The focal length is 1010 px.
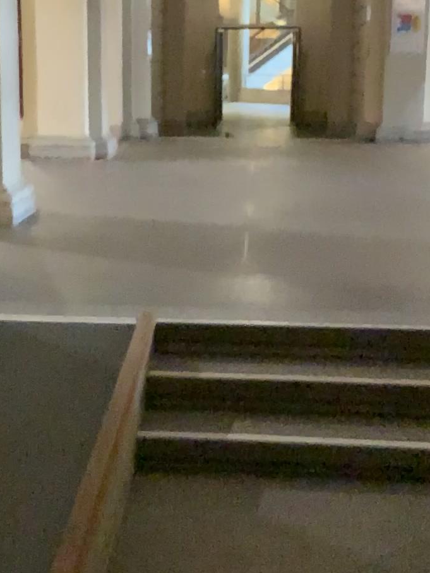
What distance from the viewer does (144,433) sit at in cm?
410

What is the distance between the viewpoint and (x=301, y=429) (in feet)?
13.4

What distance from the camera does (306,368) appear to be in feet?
14.4

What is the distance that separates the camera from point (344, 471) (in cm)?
391

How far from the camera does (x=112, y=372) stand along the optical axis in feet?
12.9

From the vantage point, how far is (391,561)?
3.28 metres
